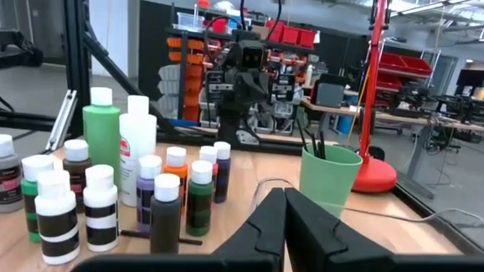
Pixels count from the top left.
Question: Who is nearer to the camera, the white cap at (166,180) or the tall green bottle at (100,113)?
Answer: The white cap

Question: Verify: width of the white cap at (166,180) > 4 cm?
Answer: No

